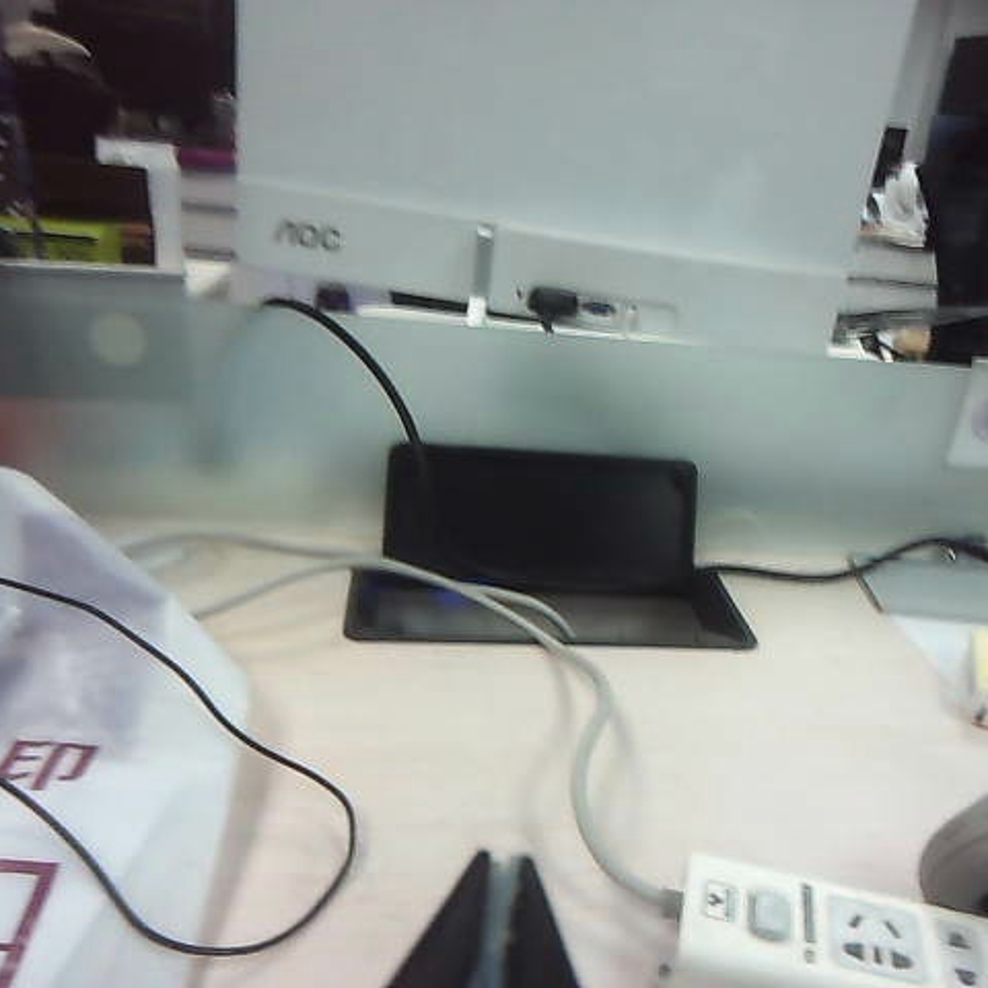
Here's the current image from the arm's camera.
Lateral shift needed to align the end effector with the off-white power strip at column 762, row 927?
0.069 m to the right
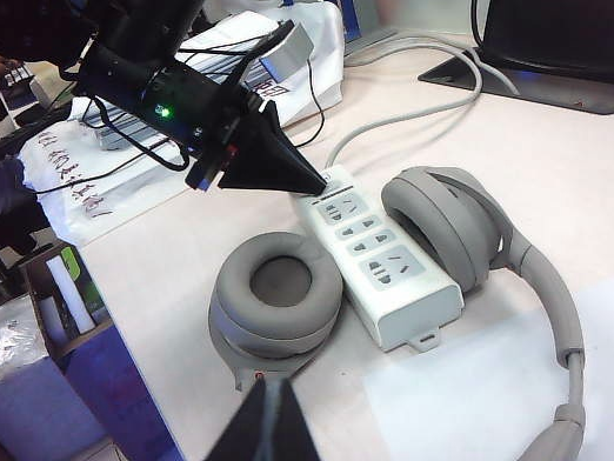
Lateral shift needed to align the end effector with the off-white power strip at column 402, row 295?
0.053 m to the right
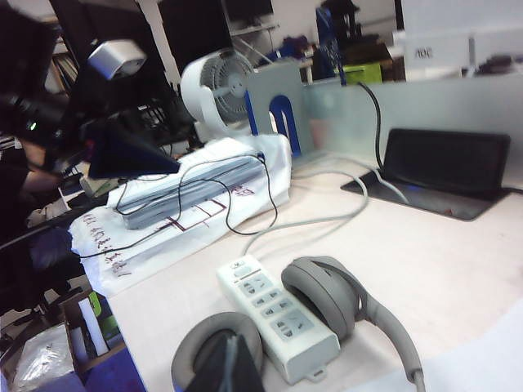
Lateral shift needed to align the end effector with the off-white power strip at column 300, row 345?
0.036 m to the right
